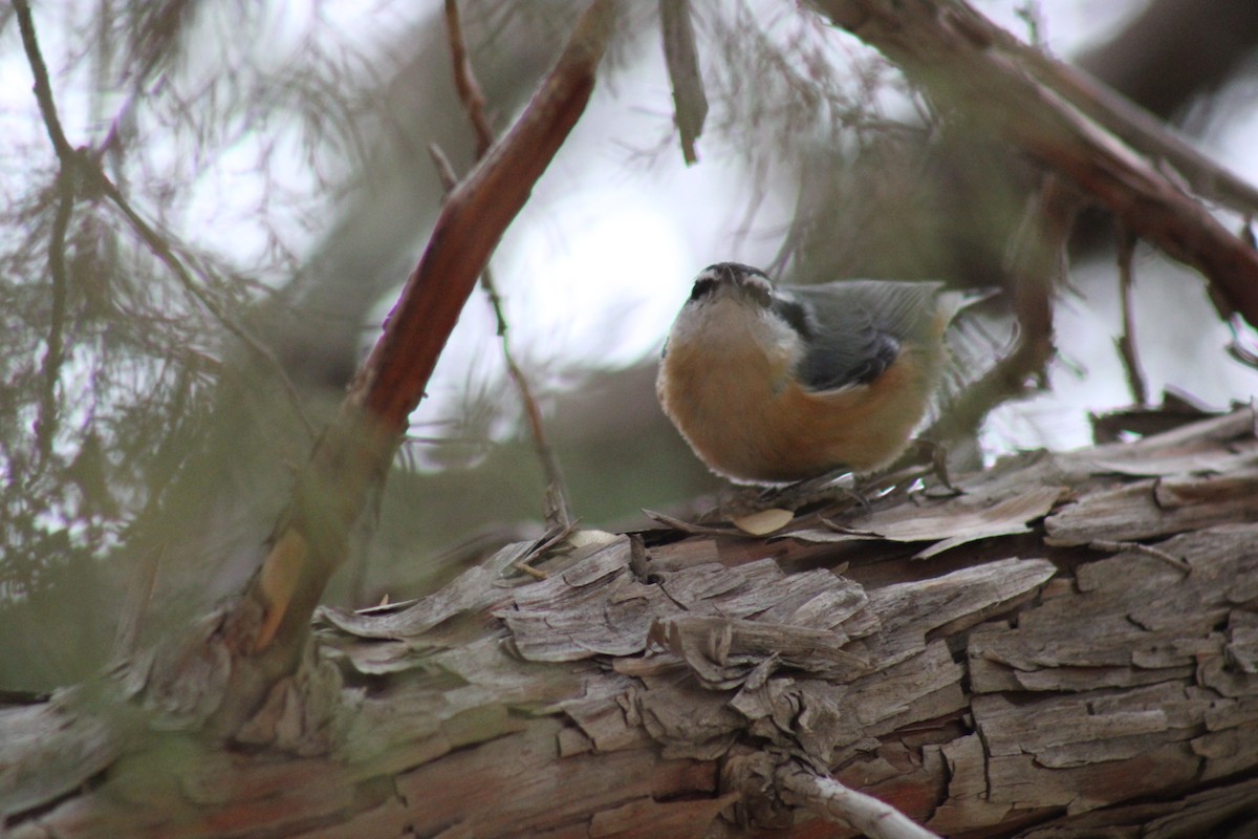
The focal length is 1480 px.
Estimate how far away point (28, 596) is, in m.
0.241
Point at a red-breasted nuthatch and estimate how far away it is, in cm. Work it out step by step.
Position in the image: (801, 371)
Edge pixels: (655, 391), (945, 353)
Size in pixels = sqrt((945 - 655)**2 + (391 - 353)**2) = 292 px
Actual size ~ 7.0 cm
Distance from the camera = focal length * actual size / size in pixels = 1480 * 7.0 / 292 = 35.5 cm
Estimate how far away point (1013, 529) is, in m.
0.306
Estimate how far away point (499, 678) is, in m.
0.255
